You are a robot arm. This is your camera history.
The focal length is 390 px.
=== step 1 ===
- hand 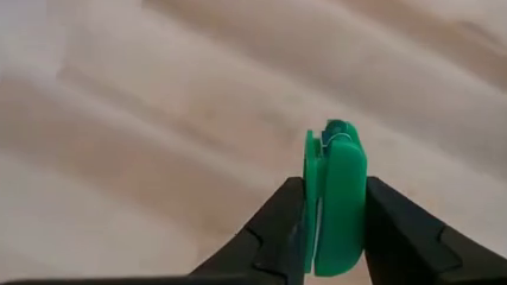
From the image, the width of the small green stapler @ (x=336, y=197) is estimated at 1.4cm.
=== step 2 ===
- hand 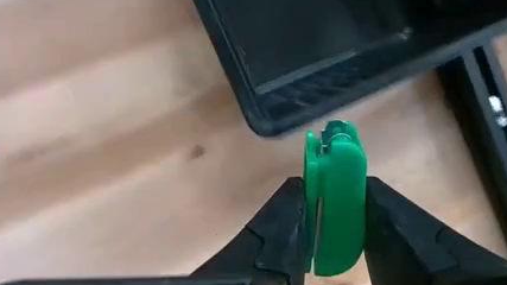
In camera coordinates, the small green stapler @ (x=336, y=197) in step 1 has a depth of 9.1cm.
